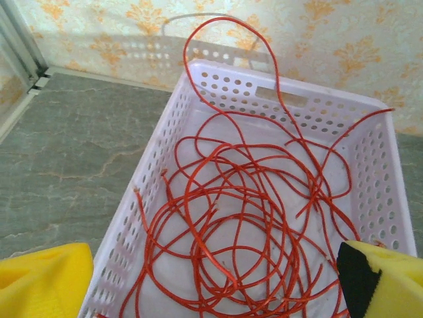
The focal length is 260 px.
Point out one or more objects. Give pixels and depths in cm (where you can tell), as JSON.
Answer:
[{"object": "lilac perforated plastic basket", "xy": [153, 173], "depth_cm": 27.7}, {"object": "thin red wires", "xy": [246, 218]}]

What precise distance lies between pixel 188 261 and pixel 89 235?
0.114 meters

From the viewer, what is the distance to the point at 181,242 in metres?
0.286

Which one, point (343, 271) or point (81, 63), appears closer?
point (343, 271)

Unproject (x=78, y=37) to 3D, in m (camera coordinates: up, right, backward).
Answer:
(0.188, -0.202, -0.400)

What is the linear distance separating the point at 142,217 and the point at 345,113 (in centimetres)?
27.8

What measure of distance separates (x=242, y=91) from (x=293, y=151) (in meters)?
0.107

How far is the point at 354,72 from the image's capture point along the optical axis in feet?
1.171

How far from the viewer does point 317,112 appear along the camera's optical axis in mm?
342

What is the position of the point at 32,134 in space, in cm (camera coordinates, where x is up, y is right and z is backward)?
(3.4, -24.3, -35.5)

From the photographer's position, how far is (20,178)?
319mm

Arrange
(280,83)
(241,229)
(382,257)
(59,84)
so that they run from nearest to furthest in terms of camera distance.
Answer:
(382,257), (241,229), (280,83), (59,84)

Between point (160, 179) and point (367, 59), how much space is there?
0.309 meters

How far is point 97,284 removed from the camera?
201 millimetres

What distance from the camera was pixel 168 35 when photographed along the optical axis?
0.368m

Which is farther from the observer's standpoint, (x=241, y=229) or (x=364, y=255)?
(x=241, y=229)

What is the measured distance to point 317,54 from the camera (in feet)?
1.139

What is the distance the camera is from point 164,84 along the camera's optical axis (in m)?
0.438
